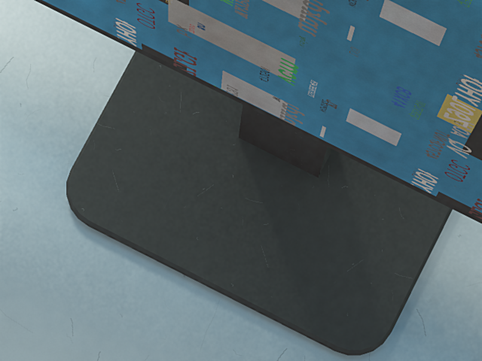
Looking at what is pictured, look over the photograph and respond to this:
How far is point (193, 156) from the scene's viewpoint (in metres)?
1.320

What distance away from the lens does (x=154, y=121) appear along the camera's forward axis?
1.324m

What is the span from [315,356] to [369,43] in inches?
13.69

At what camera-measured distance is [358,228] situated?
1.313m

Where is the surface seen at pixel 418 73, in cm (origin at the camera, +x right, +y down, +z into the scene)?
(8.3, -5.0, 100.7)

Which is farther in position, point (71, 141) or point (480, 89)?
point (71, 141)

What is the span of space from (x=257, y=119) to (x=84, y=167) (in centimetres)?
12.2

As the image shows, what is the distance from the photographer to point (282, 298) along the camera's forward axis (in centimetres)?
130.1

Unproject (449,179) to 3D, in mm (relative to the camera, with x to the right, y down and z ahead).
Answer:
(111, -1, 1146)

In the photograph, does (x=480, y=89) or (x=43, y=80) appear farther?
(x=43, y=80)

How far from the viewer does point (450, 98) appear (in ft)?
3.342

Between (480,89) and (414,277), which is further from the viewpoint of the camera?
(414,277)

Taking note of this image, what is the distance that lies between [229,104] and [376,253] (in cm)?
13.0

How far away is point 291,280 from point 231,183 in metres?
0.071

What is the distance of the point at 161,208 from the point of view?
4.303 feet

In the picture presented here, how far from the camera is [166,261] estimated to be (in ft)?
4.281

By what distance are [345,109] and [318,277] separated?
0.210 meters

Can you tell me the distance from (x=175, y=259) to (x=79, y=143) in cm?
9.6

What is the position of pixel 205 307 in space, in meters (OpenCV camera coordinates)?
(-0.022, 0.078, 1.309)

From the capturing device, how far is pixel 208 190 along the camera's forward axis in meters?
1.315

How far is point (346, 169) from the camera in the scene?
1321mm
